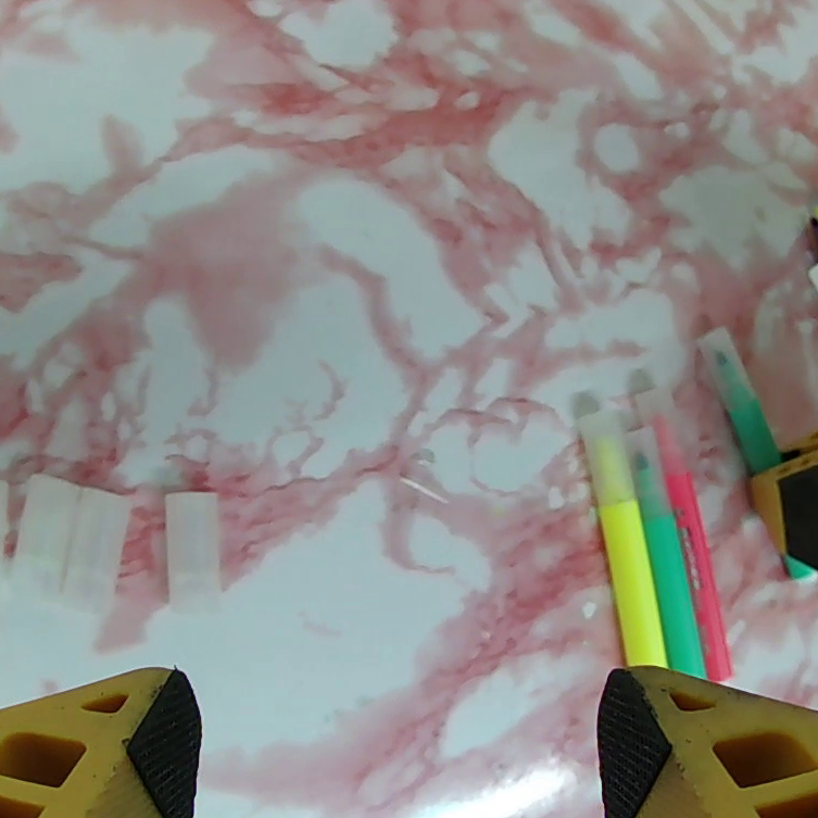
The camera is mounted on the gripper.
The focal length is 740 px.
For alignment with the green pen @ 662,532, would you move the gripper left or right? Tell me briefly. Right, no doubt.
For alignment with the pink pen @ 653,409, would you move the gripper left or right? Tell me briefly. Right, no doubt.
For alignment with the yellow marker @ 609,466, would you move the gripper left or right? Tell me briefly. Right, no doubt.
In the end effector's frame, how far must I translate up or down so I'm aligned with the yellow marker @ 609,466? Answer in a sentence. Move the gripper 78 millimetres down.
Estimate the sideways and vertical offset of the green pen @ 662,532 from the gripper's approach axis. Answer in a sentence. Shift 114 millimetres right and 101 millimetres down.
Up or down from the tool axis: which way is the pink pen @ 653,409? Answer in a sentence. It's down in the gripper's frame.
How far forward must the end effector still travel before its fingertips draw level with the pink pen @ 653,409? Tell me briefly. 175 millimetres ahead.
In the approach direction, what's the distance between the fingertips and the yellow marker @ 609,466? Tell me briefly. Something like 150 millimetres.
